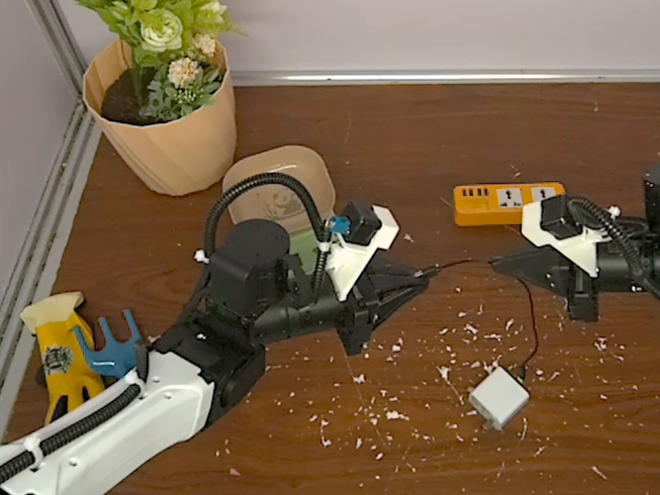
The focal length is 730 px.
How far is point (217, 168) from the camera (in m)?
1.031
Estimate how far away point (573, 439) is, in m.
0.859
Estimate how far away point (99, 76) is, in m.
1.034
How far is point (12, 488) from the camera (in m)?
0.445
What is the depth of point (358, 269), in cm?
68.8
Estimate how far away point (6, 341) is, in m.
0.981
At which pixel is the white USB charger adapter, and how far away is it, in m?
(499, 398), 0.866 m
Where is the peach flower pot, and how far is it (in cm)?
(193, 155), 98.8 cm
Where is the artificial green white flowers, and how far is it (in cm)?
(169, 15), 92.7 cm
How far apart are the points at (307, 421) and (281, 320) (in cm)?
25.4
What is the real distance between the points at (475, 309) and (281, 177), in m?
0.442
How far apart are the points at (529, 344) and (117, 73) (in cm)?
68.5
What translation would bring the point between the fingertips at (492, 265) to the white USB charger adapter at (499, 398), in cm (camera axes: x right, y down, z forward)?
2.4, 17.6, 11.3
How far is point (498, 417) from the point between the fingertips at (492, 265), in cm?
22.0
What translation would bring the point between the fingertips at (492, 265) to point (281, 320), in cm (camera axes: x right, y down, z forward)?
-20.7, 4.1, -6.8
